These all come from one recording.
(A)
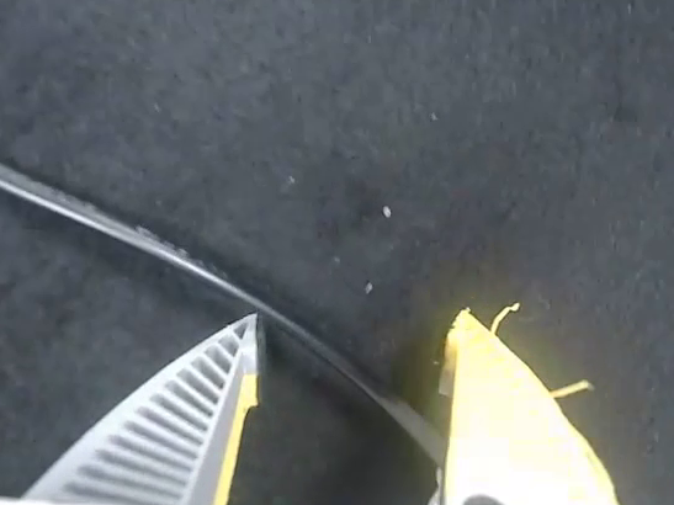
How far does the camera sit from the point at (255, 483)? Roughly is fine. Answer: 12 centimeters
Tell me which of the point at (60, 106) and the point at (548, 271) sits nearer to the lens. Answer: the point at (60, 106)
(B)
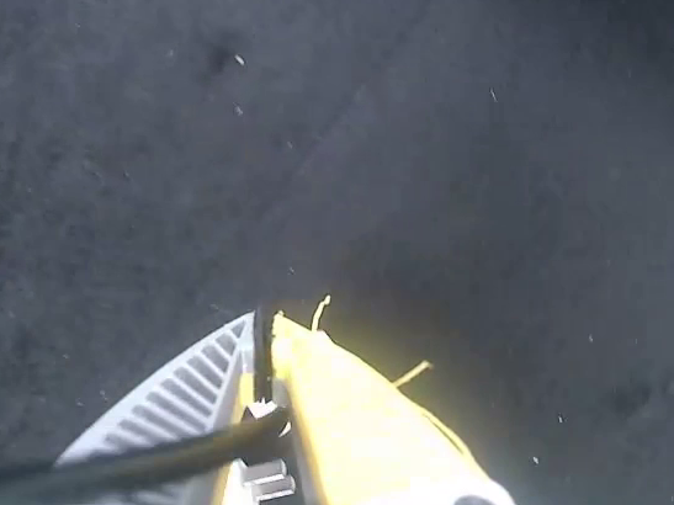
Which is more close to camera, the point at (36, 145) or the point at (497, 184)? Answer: the point at (36, 145)
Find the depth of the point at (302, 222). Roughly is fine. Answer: 20 centimeters
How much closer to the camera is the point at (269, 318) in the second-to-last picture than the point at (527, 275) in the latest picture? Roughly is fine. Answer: 11 centimeters
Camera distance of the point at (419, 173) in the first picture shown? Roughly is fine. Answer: 12 centimeters
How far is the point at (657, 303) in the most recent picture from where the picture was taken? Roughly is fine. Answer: 24 centimeters
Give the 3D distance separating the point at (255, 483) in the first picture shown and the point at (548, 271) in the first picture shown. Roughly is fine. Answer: 8 centimeters
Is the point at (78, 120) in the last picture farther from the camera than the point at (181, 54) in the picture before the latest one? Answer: yes
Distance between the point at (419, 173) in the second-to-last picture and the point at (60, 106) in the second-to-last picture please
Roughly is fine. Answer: 7 centimeters
